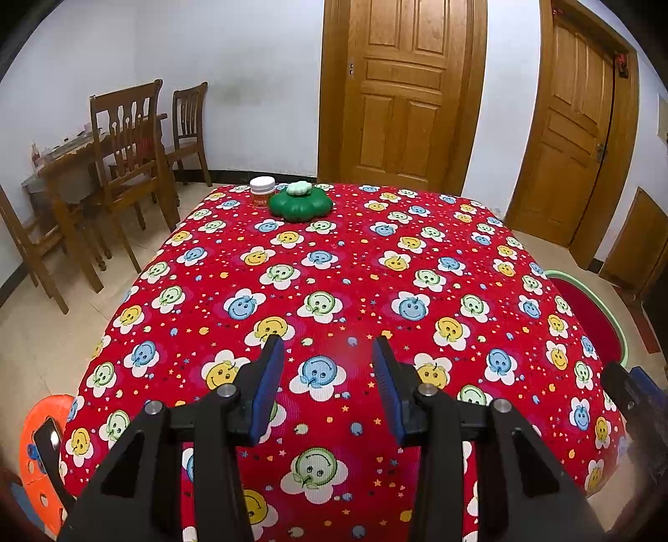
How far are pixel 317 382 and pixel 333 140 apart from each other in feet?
5.723

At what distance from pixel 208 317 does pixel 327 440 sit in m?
0.151

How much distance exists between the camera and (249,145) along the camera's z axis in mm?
1698

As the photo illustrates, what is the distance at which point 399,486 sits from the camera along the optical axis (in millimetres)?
116

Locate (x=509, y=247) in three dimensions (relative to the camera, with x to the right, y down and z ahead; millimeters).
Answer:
(282, -45, 334)

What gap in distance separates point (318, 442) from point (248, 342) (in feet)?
0.325

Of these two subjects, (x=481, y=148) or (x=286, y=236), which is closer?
(x=286, y=236)

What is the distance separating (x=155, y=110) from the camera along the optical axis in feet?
2.741

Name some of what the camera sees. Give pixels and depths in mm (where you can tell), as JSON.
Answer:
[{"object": "red smiley-flower cloth", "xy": [334, 292], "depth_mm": 249}, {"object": "small white jar", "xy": [262, 192], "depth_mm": 375}, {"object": "orange stool", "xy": [31, 425]}]

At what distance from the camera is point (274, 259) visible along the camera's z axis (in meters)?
0.286

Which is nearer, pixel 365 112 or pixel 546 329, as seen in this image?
pixel 546 329

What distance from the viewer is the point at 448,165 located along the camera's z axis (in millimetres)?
1503

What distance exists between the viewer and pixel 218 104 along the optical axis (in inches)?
59.53

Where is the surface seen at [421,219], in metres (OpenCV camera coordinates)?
(0.142, -0.088, 0.380)

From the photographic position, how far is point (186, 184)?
200.5cm

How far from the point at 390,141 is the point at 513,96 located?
0.926m

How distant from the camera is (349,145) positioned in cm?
169.6

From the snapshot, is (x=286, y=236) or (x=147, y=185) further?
(x=147, y=185)
